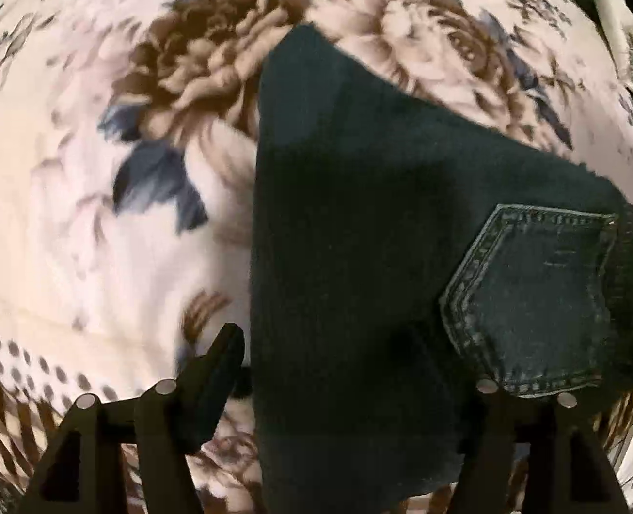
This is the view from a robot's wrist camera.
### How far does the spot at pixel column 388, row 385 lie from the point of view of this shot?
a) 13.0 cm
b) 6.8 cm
a) 13.0 cm

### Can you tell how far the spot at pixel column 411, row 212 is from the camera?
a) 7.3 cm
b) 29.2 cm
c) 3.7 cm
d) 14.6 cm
d) 14.6 cm

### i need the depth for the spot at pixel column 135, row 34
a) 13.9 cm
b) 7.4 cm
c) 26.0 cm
a) 13.9 cm

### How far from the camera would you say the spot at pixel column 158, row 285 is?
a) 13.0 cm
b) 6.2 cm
a) 13.0 cm

